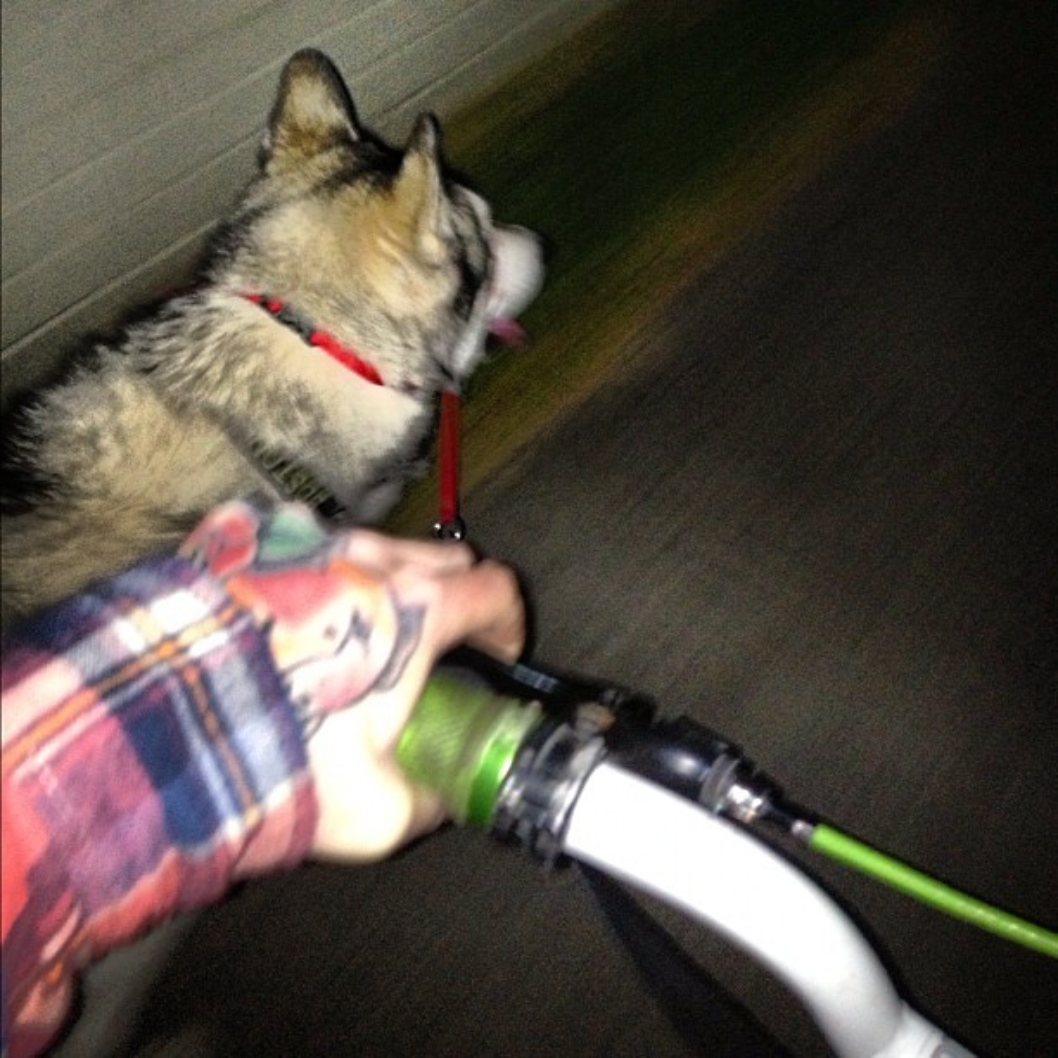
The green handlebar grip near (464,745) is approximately 31 millimetres in width.
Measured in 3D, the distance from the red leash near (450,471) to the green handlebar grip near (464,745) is 388 millimetres.
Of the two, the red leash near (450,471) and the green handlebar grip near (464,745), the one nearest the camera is the green handlebar grip.
